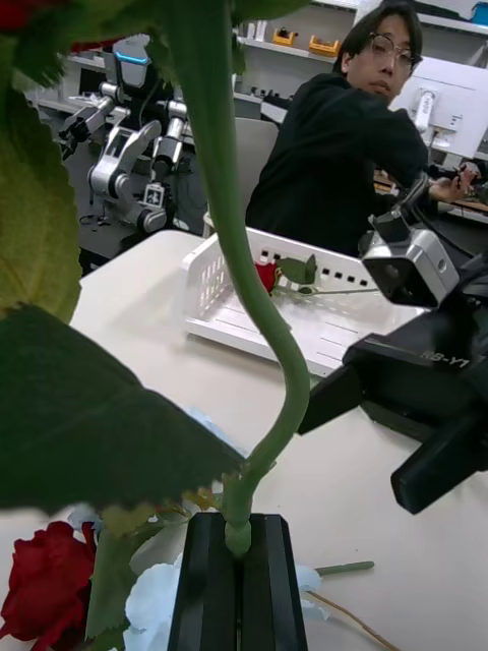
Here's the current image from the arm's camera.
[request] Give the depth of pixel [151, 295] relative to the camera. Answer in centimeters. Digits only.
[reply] 72.6
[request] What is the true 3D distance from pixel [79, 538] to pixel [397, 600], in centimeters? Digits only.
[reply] 28.5
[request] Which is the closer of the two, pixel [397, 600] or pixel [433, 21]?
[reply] pixel [397, 600]
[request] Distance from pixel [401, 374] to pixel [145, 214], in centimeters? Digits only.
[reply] 218.4
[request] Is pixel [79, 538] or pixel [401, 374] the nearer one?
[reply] pixel [401, 374]
